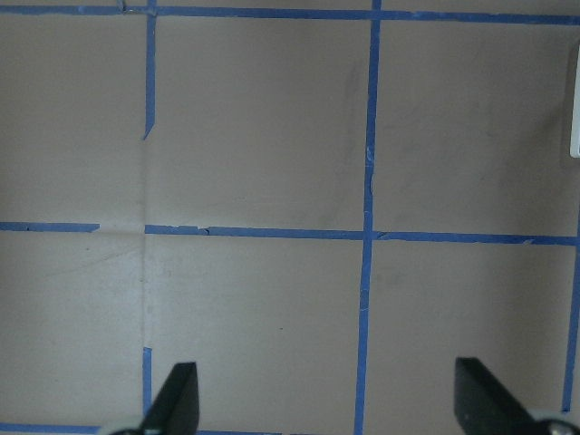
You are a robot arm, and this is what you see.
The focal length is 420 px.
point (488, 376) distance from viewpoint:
0.128 m
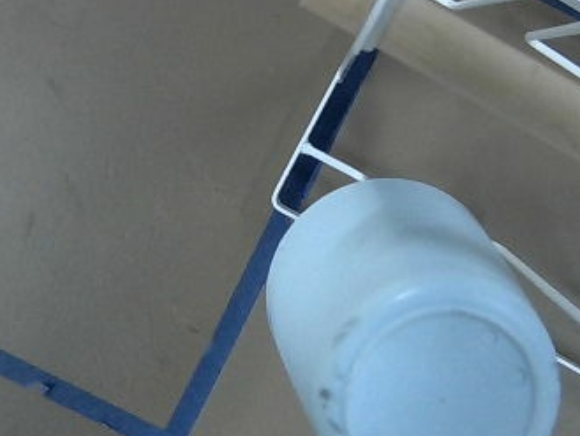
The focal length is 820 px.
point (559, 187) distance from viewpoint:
0.333 m
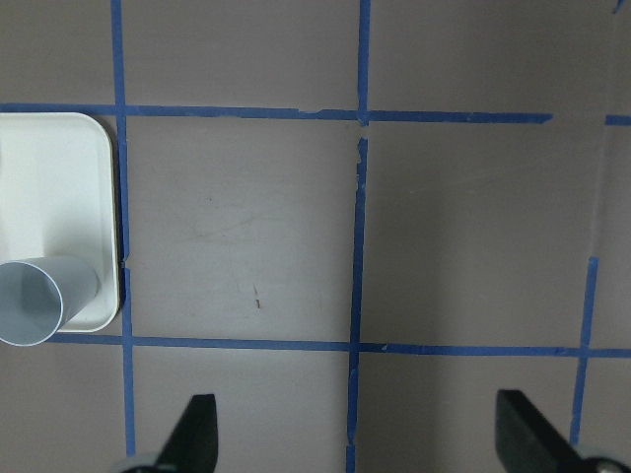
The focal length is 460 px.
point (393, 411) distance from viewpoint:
0.494 m
